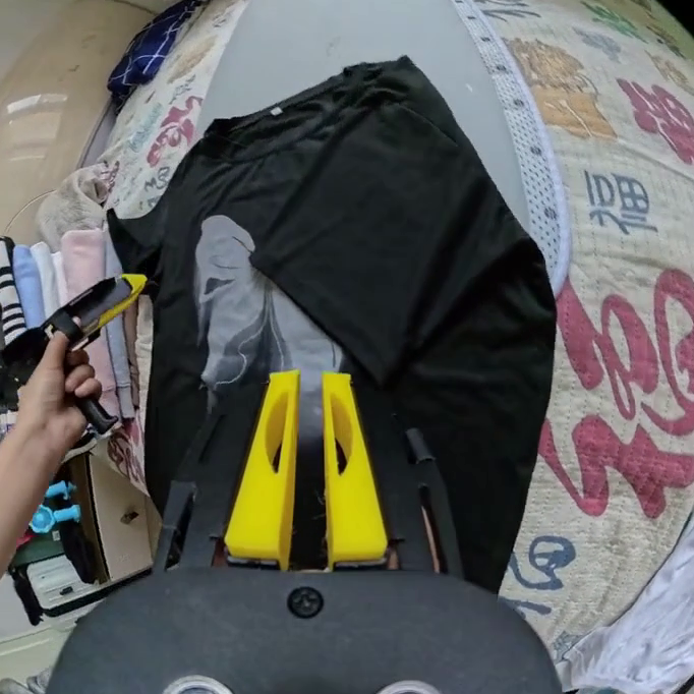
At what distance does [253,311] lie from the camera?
39.6cm

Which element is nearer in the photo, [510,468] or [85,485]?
[510,468]

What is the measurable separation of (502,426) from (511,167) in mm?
284

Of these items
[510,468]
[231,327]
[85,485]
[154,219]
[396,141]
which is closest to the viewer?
[510,468]

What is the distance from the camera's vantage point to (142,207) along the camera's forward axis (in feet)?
2.043

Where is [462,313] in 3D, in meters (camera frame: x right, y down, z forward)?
(0.115, -0.034, 0.275)

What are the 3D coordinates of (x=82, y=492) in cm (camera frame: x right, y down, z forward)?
(-107.1, 56.8, 73.6)

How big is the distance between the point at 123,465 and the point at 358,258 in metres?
0.798

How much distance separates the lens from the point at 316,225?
0.353 m

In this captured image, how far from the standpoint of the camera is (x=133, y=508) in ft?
2.925

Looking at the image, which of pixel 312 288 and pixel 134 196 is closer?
pixel 312 288

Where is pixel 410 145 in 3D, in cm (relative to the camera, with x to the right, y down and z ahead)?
(8.4, -24.9, 30.8)

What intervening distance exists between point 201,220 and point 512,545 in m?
0.685

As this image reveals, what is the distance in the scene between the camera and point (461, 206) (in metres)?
0.268

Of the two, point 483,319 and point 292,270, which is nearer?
point 483,319

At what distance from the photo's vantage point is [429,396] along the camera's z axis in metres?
0.292

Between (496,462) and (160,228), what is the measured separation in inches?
30.14

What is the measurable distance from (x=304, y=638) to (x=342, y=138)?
0.461 m

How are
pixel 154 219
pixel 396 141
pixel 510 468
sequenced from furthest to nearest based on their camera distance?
pixel 154 219, pixel 396 141, pixel 510 468

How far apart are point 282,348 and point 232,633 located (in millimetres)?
353

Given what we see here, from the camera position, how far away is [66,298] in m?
0.461

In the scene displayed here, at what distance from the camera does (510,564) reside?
0.260 m

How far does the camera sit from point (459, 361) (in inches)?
11.08
